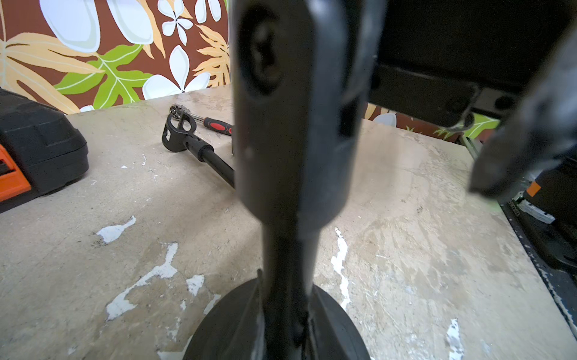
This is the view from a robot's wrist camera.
From the jaws, how far left or right is the red grip @ (215, 125)? Answer in a sentence.
Answer: Laterally, the red grip @ (215, 125) lies away from the gripper tips by 13.1 cm to the left.
What's the depth to the red grip @ (215, 125)? Answer in a sentence.
Answer: Looking through the camera, the red grip @ (215, 125) is about 37.2 cm away.
